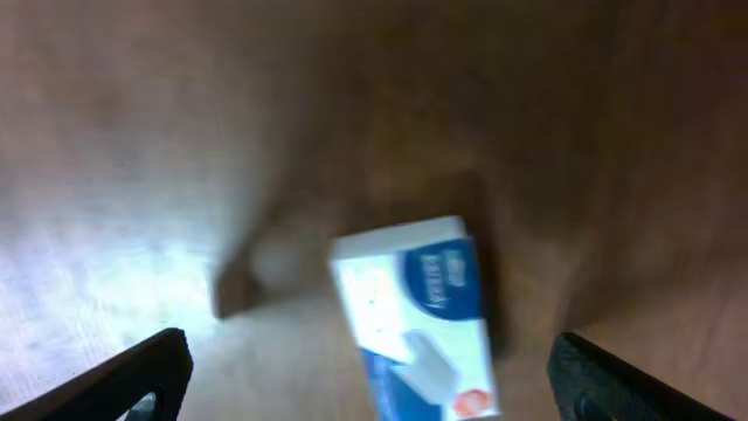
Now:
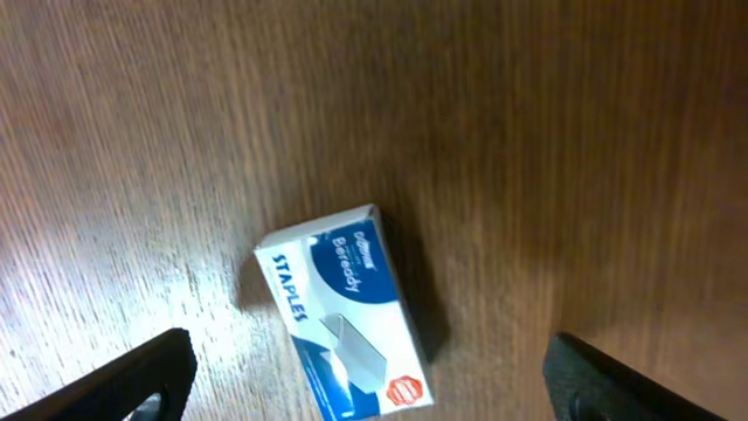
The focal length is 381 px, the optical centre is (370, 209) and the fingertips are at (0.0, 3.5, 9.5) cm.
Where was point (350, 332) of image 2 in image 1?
[428, 348]
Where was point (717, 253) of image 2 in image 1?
out of view
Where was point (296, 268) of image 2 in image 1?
[378, 283]
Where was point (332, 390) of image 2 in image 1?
[397, 399]
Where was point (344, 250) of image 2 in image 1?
[434, 268]
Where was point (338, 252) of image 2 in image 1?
[426, 269]
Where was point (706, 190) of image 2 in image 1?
out of view
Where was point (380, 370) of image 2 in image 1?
[451, 384]
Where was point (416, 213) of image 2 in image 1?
[495, 226]
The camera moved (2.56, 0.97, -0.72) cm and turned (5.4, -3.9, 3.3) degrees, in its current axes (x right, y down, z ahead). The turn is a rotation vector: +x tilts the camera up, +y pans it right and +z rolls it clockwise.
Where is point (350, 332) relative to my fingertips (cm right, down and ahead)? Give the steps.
In image 1: (428, 348)
Lens distortion: small
Corrected for the turn = (428, 348) rotated by (-5.4, 3.9, -3.3) degrees = (467, 388)
Parallax in x = 467 - 350 = 117 px
Pixels from centre = 467 - 370 = 97 px
Depth = (focal length * move right - pixels from centre * move ahead) / parallax = (381 * 2.56 - 97 * (-0.72)) / 117 = (975.36 - (-69.84)) / 117 = 1045.2 / 117 = 8.9 cm
Right of the camera = (x - centre x) * depth / focal length = (350 - 370) * 8.9 / 381 = -0.5 cm
Down from the camera = (y - centre y) * depth / focal length = (332 - 209) * 8.9 / 381 = 2.9 cm
From the fingertips = (right, down, depth) - fingertips = (-0.5, 2.9, 8.9) - (0.0, 3.5, 9.5) = (-0.5, -0.6, -0.6) cm
Is that point where the fingertips would close? yes
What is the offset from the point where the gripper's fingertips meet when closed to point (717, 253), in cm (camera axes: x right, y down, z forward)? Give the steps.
In image 1: out of view, so can't triangulate
Estimated depth ≈ 9.4 cm
Right of the camera = (x - centre x) * depth / focal length = (717 - 370) * 9.4 / 381 = 8.6 cm
Down from the camera = (y - centre y) * depth / focal length = (253 - 209) * 9.4 / 381 = 1.1 cm
From the fingertips = (right, down, depth) - fingertips = (8.6, 1.1, 9.4) - (0.0, 3.5, 9.5) = (8.6, -2.4, -0.1) cm
Is that point where the fingertips would close? no
